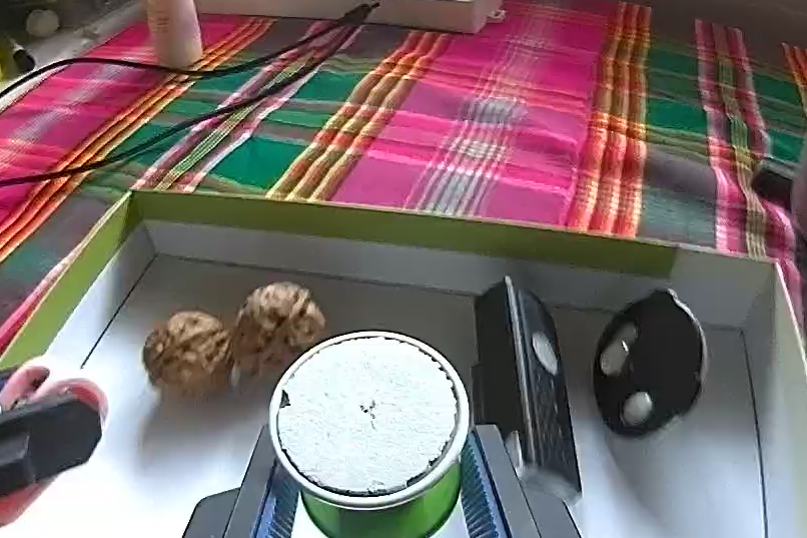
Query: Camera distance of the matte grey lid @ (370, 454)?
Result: 97mm.
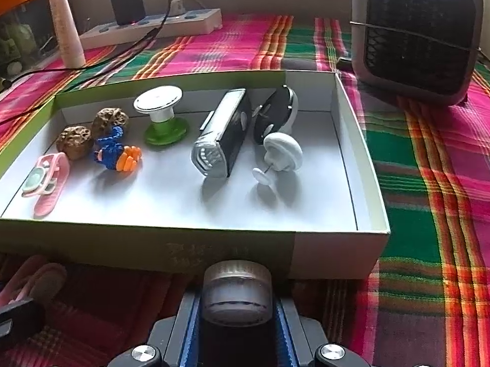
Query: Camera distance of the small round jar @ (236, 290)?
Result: 107mm.
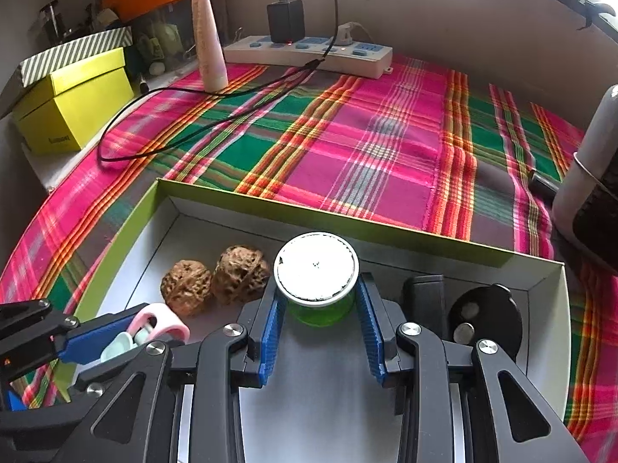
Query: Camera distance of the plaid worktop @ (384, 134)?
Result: 210mm.
